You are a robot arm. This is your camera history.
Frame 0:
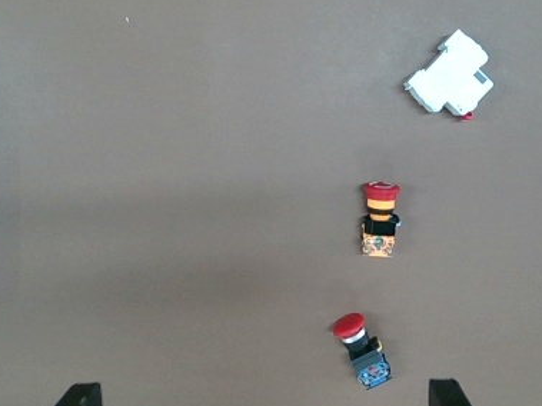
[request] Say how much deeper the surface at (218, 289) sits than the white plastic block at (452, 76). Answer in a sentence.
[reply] It's 9.1 cm farther away.
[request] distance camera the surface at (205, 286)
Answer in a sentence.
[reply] The camera is 63.9 cm from the surface at (205, 286).
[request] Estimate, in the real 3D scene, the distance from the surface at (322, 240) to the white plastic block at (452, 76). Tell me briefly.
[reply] Straight line: 22.4 cm.
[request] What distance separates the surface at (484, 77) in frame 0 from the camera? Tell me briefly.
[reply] Around 54.6 cm.
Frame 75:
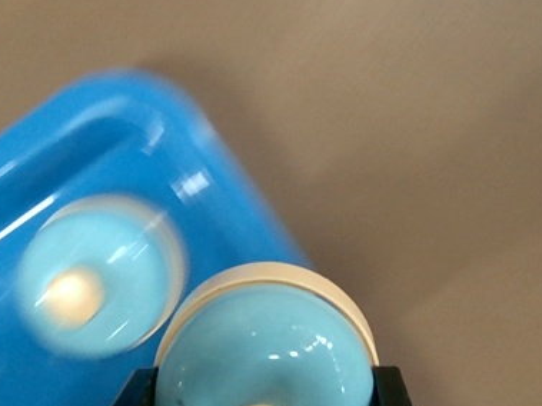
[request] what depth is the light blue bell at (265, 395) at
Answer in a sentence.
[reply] That's 12.5 cm.
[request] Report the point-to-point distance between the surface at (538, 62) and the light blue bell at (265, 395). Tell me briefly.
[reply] Looks like 18.3 cm.
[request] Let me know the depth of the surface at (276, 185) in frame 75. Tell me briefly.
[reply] 23.8 cm.
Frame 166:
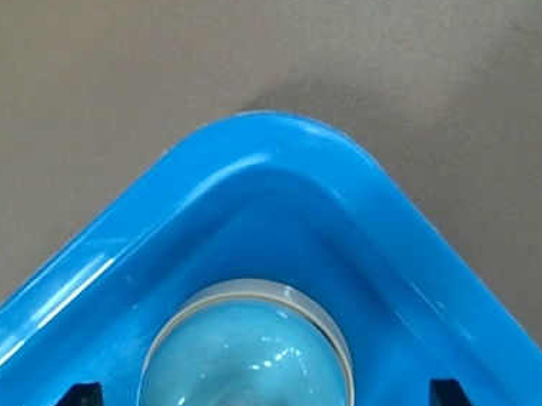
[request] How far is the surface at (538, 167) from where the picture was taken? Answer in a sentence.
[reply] It's 16.4 cm away.
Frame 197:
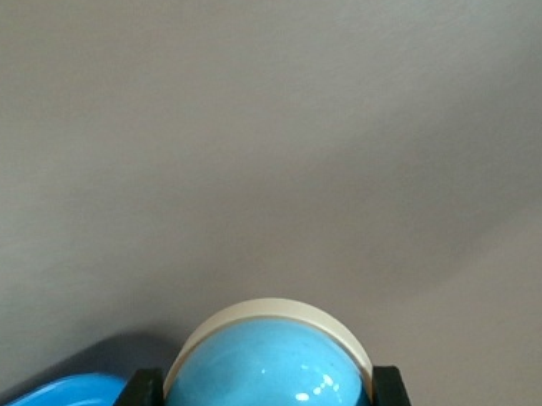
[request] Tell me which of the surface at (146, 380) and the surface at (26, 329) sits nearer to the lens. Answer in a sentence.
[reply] The closer one is the surface at (146, 380).
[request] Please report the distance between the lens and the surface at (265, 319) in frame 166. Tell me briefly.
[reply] Maybe 15.0 cm.
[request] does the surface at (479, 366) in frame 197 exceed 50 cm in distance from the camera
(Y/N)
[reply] N
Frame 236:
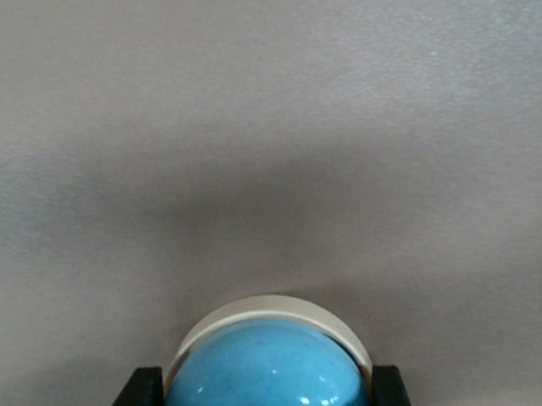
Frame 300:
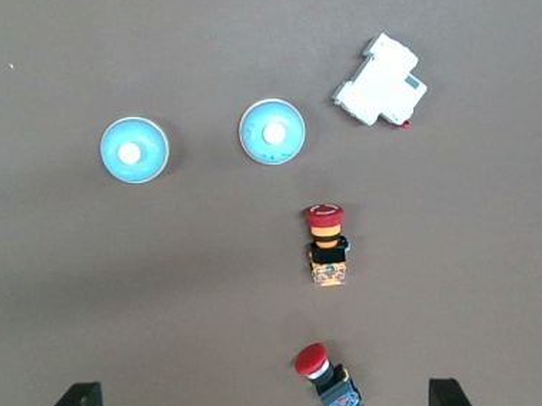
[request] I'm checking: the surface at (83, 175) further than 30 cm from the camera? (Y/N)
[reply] Y
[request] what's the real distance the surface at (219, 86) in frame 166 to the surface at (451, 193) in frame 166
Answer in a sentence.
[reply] It's about 7.8 cm.
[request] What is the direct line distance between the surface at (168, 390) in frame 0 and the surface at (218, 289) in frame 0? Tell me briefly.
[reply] About 13.9 cm.
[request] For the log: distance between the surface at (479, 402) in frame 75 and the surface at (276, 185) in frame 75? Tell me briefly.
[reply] roughly 13.4 cm
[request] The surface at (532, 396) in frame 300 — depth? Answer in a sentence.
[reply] I'd estimate 61.9 cm.
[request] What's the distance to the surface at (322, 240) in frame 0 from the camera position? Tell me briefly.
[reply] 61.9 cm or so.
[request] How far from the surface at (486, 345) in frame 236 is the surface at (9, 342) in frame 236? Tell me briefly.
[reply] approx 14.3 cm
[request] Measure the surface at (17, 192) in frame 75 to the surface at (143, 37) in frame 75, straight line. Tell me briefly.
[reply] 8.1 cm
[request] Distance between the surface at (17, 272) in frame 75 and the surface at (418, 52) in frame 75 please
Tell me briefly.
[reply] Around 19.5 cm.
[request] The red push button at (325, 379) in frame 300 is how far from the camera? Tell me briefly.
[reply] 57.6 cm, roughly.
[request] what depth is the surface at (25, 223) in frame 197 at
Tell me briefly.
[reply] Approximately 27.1 cm.
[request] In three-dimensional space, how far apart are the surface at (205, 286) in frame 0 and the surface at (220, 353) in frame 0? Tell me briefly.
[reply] Straight line: 8.2 cm.
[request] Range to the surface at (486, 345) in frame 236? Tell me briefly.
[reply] 16.0 cm.
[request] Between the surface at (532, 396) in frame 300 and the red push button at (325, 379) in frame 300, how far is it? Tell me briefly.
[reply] Around 24.9 cm, point to point.
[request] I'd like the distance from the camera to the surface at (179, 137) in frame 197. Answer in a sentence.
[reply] It's about 26.3 cm away.
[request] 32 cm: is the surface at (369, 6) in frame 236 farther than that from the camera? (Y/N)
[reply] N
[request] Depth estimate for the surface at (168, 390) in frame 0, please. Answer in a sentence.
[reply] I'd estimate 66.3 cm.
